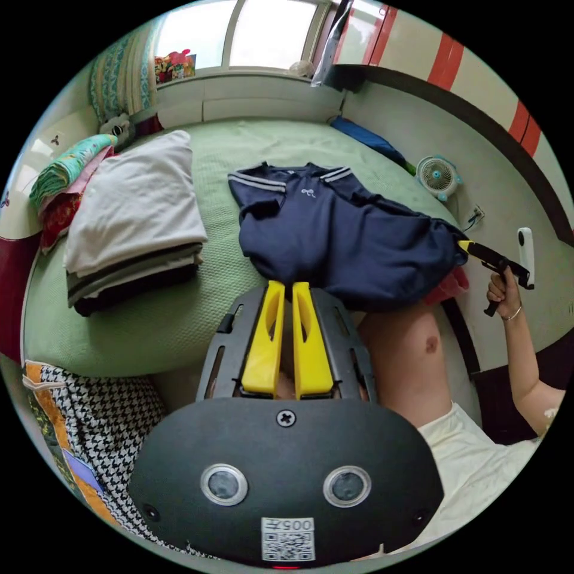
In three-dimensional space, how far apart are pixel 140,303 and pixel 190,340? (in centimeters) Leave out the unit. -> 14.3
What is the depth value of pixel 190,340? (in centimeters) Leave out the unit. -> 29.2
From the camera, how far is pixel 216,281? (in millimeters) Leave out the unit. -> 334
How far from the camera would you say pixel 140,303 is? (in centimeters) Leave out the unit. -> 27.3
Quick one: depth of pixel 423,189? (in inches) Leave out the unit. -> 30.8
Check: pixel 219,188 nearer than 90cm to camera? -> Yes.
